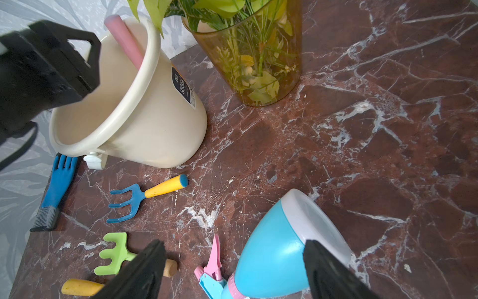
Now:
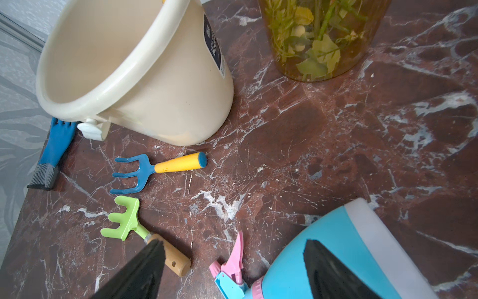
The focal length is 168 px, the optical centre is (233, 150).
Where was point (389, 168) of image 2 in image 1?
[323, 164]
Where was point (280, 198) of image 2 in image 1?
[247, 202]
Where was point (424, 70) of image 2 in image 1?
[339, 88]
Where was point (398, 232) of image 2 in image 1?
[334, 213]
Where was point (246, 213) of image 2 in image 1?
[222, 220]
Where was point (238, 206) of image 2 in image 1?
[215, 215]
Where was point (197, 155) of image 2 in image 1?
[179, 176]
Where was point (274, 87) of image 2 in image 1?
[237, 114]
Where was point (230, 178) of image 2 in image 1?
[208, 192]
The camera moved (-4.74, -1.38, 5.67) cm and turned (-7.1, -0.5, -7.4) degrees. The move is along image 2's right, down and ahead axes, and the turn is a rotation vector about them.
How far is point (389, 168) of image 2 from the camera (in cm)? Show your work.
Match in image 1: (323, 164)
Lens distortion: small
Without the rotation = (323, 164) rotated by (7.1, 0.5, 7.4) degrees = (323, 155)
Parallax in x = 323 - 389 = -66 px
Pixels from centre = 323 - 233 = 90 px
Depth = (focal length × move right - pixels from centre × move ahead) / parallax = (168 × (-4.74) - 90 × 5.67) / (-66) = (-796.32 - 510.3) / (-66) = -1306.62 / (-66) = 19.8 cm
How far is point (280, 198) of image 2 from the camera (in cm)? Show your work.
Match in image 1: (247, 202)
Lens distortion: small
Without the rotation = (247, 202) rotated by (7.1, 0.5, 7.4) degrees = (243, 181)
Parallax in x = 243 - 280 = -37 px
Pixels from centre = 243 - 233 = 10 px
Depth = (focal length × move right - pixels from centre × move ahead) / parallax = (168 × (-4.74) - 10 × 5.67) / (-37) = (-796.32 - 56.7) / (-37) = -853.02 / (-37) = 23.1 cm
